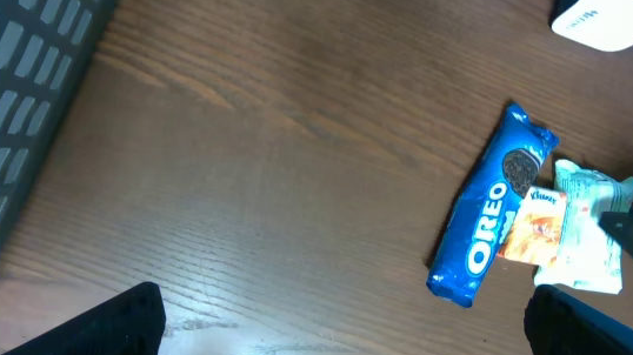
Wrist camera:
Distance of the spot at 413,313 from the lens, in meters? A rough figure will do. 0.37
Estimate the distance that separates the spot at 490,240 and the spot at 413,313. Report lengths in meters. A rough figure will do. 0.10
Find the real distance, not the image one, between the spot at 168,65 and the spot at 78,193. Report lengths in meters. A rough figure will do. 0.13
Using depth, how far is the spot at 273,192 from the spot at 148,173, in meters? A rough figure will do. 0.11
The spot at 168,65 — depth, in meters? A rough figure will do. 0.35
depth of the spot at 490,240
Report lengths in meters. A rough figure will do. 0.34
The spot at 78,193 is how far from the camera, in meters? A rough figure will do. 0.34
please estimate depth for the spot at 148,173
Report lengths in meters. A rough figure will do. 0.34
